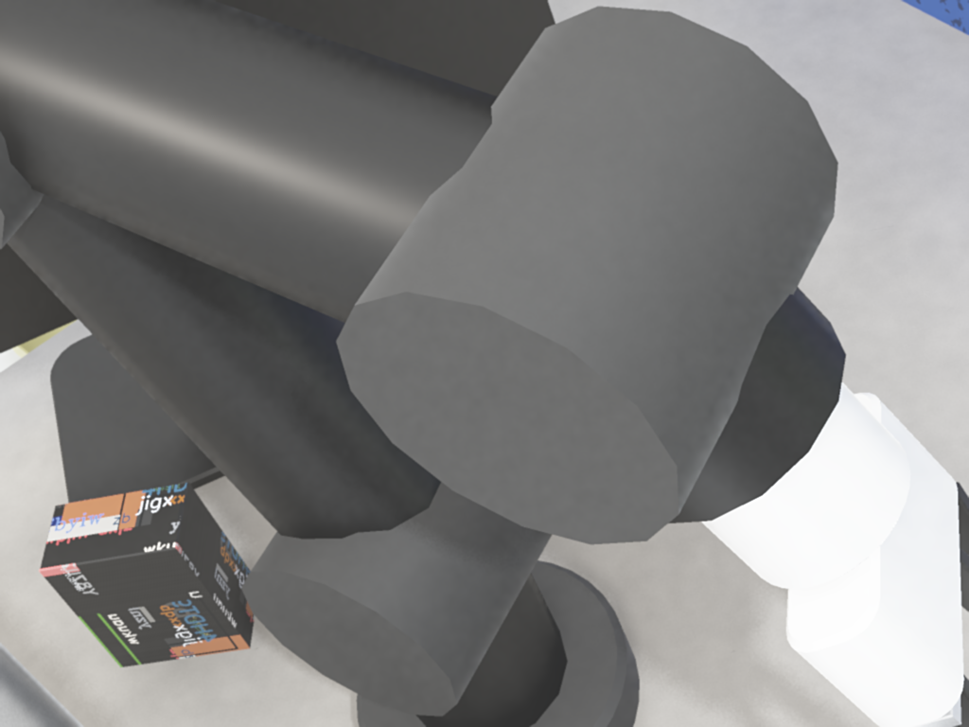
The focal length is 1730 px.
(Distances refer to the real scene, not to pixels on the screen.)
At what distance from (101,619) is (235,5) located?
1.124 feet

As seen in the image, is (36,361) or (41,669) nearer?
(41,669)

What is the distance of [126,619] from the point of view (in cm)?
94.5

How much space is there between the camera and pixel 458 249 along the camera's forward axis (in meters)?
0.458

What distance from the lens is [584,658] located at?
2.795ft

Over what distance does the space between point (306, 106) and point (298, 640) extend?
334 mm

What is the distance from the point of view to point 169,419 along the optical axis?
109.2cm

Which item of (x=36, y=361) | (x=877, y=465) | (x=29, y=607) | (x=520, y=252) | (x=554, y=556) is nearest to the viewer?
(x=520, y=252)

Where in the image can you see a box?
[149,576]

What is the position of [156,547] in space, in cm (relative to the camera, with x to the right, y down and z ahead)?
(-17.0, 9.6, 89.8)

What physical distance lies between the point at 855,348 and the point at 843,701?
22.5 cm

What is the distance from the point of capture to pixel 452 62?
100.3 centimetres

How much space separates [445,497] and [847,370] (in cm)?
32.2

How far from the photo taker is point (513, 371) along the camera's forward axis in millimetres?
458

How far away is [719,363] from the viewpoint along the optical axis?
0.469 m

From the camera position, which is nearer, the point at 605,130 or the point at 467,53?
the point at 605,130

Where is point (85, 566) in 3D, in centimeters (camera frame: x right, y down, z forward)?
(-21.0, 10.7, 90.9)

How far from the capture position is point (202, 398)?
67.9cm
